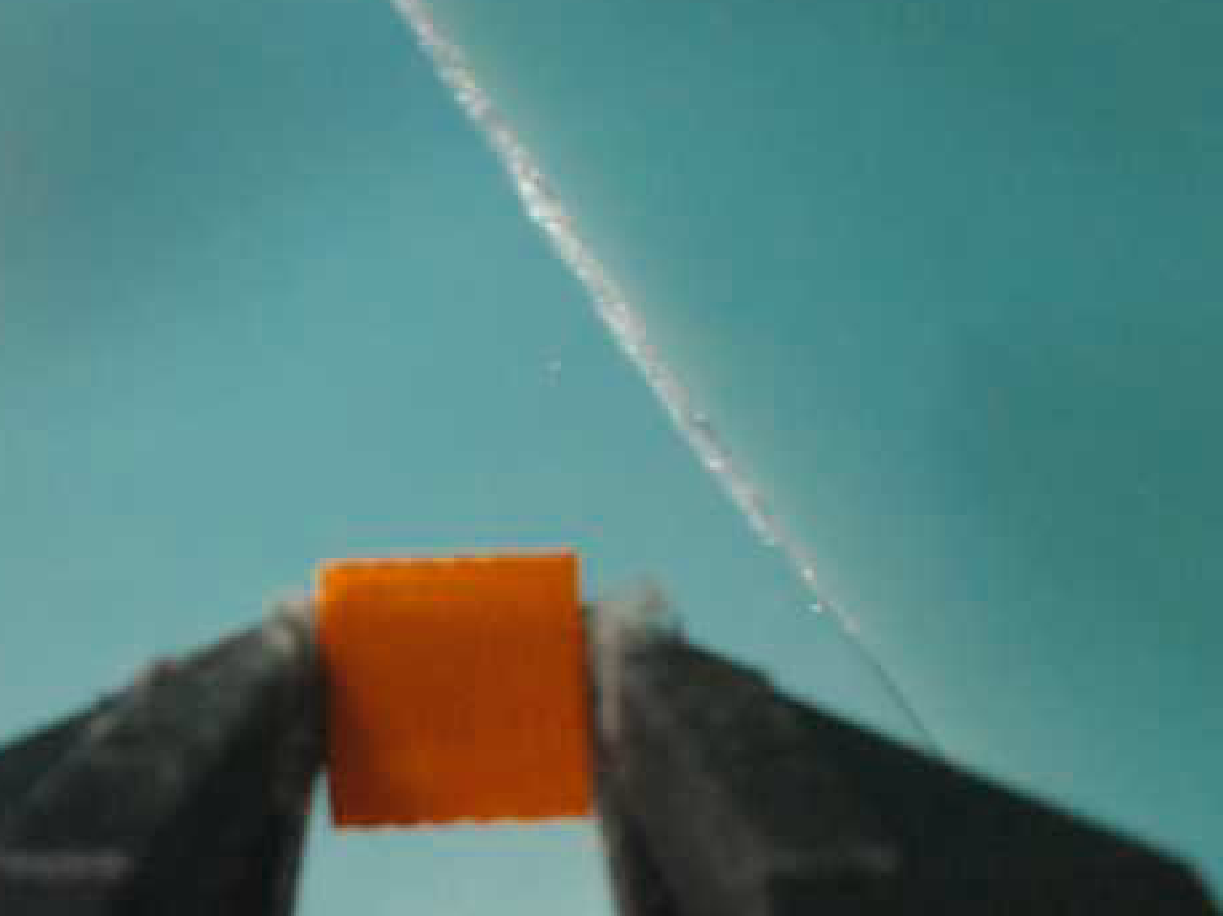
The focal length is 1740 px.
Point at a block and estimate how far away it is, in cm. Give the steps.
Pixel: (452, 684)
Edge pixels: (448, 557), (461, 824)
Span in the image = sqrt((461 - 448)**2 + (824 - 557)**2) = 267 px
Real span ~ 2.4 cm
Depth = focal length * real span / span in the image = 1740 * 2.4 / 267 = 15.6 cm
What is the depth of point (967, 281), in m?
0.324
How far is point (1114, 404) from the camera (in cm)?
32.4
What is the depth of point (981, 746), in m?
0.334
